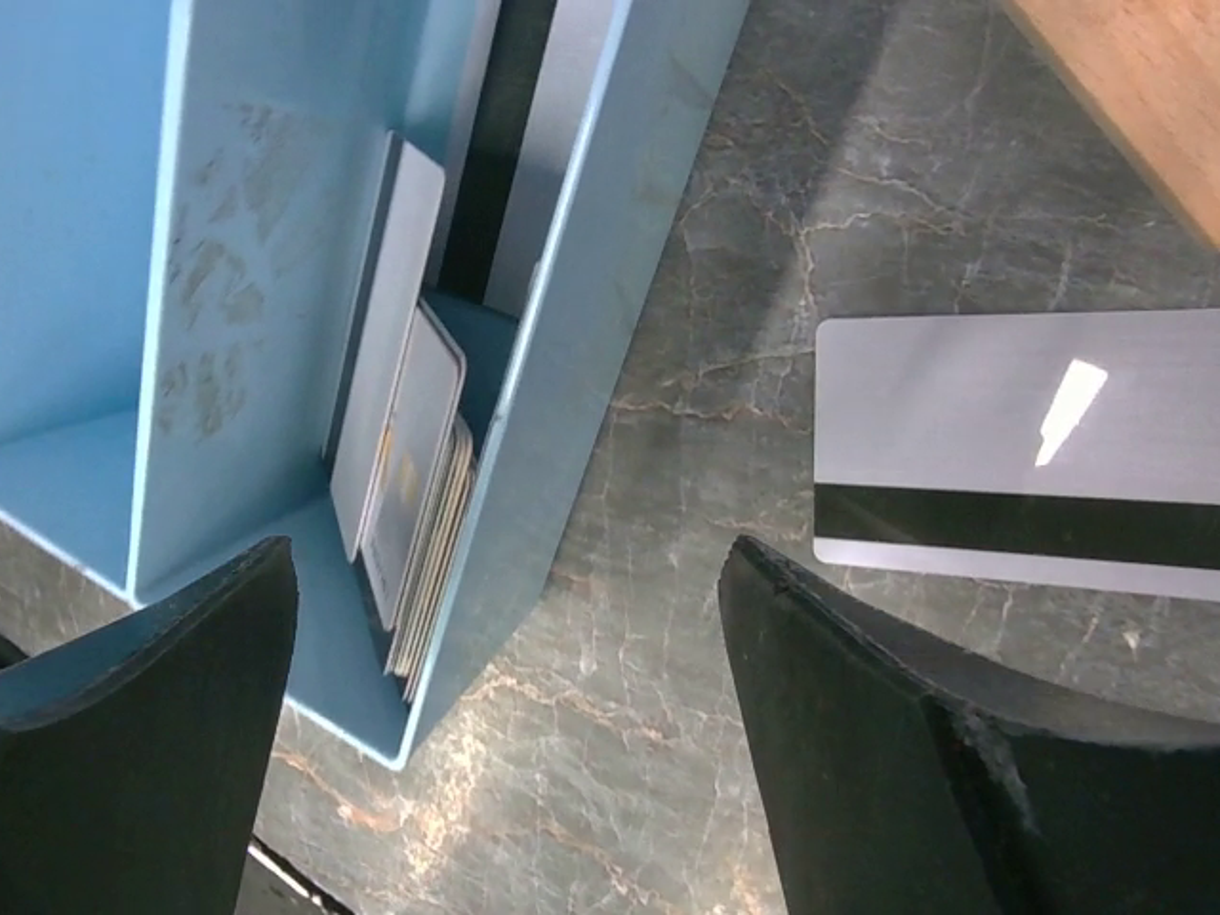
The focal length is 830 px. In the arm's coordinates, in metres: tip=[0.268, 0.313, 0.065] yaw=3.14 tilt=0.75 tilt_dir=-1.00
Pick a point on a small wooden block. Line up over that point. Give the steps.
Small wooden block: pixel (1196, 75)
Where the gripper would land: (507, 553)
Gap right in the picture ≈ 0.095 m
Gap up in the picture ≈ 0.079 m
Picture right, in the arm's axes = (cos(yaw), sin(yaw)) = (cos(3.14), sin(3.14)) = (-1.000, 0.002)
Picture up, in the arm's axes = (-sin(yaw), cos(yaw)) = (-0.002, -1.000)
Move = gap right × picture right + gap up × picture up = 0.095 × (-1.000, 0.002) + 0.079 × (-0.002, -1.000) = (-0.095, -0.079) m
Goal = tip + move = (0.268, 0.313) + (-0.095, -0.079) = (0.173, 0.234) m
Distance to move = √((-0.095)² + (-0.079)²) = 0.124 m
Already lined up (within 0.02 m)? 0.124 ≥ 0.02, so no
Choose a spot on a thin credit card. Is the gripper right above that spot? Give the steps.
Thin credit card: pixel (1057, 448)
Where the gripper would land: (507, 553)
Gap right in the picture ≈ 0.089 m
Gap up in the picture ≈ 0.016 m
Picture right, in the arm's axes = (cos(yaw), sin(yaw)) = (cos(3.14), sin(3.14)) = (-1.000, 0.002)
Picture up, in the arm's axes = (-sin(yaw), cos(yaw)) = (-0.002, -1.000)
Move = gap right × picture right + gap up × picture up = 0.089 × (-1.000, 0.002) + 0.016 × (-0.002, -1.000) = (-0.089, -0.016) m
Goal = tip + move = (0.268, 0.313) + (-0.089, -0.016) = (0.179, 0.297) m
Distance to move = √((-0.089)² + (-0.016)²) = 0.090 m
Lined up (within 0.02 m)? 0.090 ≥ 0.02, so no
